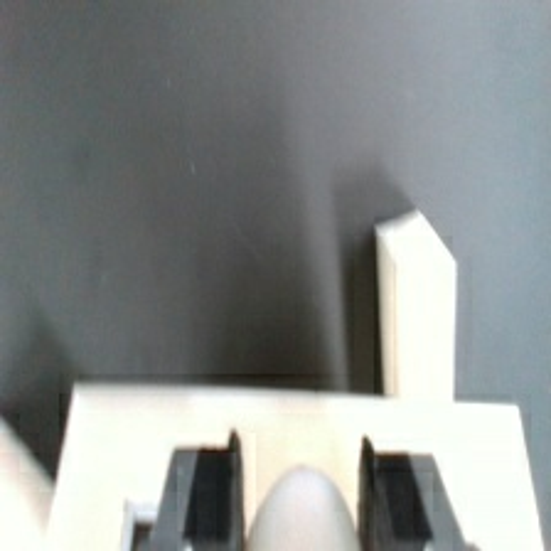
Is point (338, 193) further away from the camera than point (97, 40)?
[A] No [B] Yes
[B] Yes
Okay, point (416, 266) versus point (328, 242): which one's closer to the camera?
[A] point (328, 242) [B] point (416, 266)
[B] point (416, 266)
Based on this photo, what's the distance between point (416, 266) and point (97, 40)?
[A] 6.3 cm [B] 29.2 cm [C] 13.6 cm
[C] 13.6 cm
